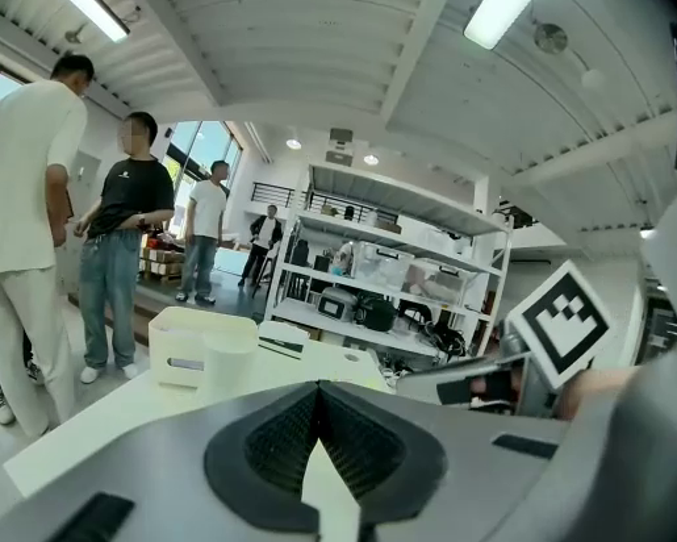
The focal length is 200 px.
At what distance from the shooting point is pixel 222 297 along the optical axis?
2.436 metres

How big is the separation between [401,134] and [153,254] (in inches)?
138.15

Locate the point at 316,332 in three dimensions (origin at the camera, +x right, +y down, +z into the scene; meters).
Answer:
(-0.171, 0.482, 1.505)

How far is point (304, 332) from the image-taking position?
1.950ft

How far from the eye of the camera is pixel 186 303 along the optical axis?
1891 mm

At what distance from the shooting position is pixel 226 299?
8.036 ft

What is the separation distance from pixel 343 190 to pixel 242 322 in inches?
67.54

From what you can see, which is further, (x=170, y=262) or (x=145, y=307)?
(x=170, y=262)

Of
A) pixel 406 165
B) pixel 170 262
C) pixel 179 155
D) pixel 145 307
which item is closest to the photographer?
pixel 145 307

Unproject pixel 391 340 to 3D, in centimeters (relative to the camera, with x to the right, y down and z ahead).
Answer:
(41.4, 52.7, 147.2)

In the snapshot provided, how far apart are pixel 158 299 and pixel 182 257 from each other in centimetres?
90.3

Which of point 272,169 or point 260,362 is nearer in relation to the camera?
point 260,362

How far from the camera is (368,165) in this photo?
6.363 m

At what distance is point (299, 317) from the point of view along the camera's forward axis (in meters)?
1.441

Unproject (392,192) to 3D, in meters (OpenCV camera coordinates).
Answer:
(0.463, -0.665, 1.639)

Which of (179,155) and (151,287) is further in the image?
(179,155)

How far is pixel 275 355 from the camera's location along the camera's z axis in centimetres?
54.3

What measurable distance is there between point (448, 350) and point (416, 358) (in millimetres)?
590

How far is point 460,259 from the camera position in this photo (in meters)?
1.538

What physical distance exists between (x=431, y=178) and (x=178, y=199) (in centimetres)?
747.5

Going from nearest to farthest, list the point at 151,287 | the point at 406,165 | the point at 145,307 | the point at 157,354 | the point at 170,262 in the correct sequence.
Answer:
the point at 157,354, the point at 145,307, the point at 151,287, the point at 170,262, the point at 406,165

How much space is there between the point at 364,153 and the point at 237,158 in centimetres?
422.7

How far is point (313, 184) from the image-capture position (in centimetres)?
187.7
